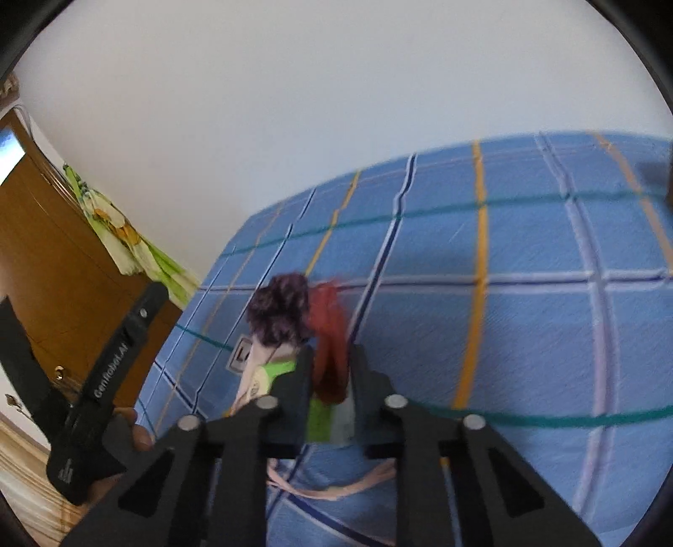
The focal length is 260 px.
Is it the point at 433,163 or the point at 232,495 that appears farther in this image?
the point at 433,163

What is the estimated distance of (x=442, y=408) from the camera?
110 mm

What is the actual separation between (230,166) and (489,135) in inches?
16.17

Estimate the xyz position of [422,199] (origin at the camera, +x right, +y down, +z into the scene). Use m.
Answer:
(0.084, -0.078, 0.212)

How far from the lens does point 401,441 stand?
6.5 centimetres

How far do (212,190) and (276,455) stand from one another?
21.14 inches

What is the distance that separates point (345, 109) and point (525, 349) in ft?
0.99

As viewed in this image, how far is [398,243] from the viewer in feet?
0.65

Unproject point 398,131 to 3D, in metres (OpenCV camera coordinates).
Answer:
(0.083, -0.182, 0.258)

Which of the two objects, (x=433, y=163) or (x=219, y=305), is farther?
(x=219, y=305)

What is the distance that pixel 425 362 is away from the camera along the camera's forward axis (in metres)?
0.13

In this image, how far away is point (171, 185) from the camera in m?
0.51

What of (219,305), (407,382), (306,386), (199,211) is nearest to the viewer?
(306,386)

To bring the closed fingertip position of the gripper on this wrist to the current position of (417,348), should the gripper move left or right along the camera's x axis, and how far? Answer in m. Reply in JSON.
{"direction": "right", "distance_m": 0.050}

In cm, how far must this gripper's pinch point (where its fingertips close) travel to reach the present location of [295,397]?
4.5

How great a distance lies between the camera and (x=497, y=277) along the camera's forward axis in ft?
0.43

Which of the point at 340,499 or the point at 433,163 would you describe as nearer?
the point at 340,499

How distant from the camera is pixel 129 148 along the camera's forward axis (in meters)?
0.44

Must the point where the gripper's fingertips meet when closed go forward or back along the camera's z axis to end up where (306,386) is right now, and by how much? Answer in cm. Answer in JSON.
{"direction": "back", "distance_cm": 3.7}

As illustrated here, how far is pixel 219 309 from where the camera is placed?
32.1cm

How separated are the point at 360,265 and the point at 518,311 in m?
0.13

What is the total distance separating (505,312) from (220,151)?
0.47 m

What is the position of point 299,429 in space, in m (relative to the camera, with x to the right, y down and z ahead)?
(-0.009, 0.045, 0.072)

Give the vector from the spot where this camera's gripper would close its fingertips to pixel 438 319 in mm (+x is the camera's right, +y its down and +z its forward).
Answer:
(63, -17, 12)

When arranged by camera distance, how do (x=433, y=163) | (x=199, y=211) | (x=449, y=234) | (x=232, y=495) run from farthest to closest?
(x=199, y=211) → (x=433, y=163) → (x=449, y=234) → (x=232, y=495)

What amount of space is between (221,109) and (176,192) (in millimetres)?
301

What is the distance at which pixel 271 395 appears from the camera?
3.45 inches
